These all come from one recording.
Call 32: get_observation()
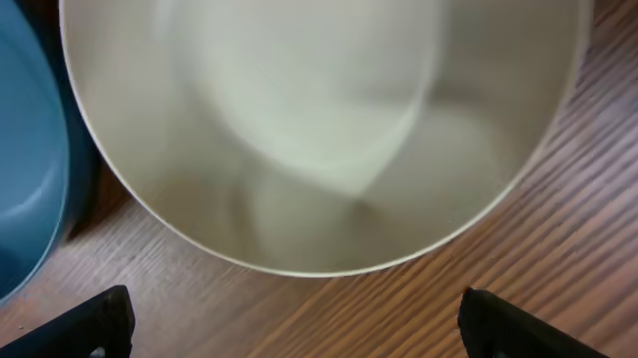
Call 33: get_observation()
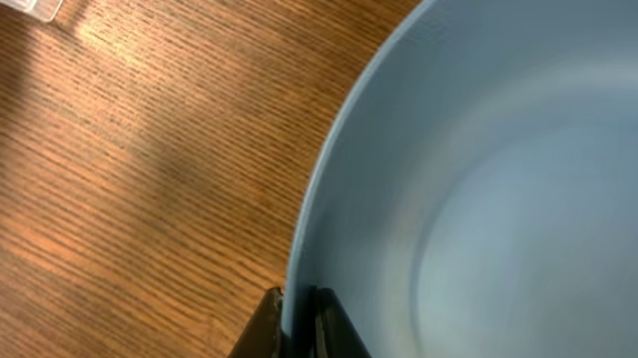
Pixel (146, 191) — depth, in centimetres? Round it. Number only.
12
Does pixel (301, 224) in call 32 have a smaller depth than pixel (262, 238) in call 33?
No
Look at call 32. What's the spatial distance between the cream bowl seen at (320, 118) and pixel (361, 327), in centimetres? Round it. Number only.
13
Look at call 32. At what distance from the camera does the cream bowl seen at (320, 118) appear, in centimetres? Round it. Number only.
19
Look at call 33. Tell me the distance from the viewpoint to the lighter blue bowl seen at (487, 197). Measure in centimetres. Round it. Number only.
12
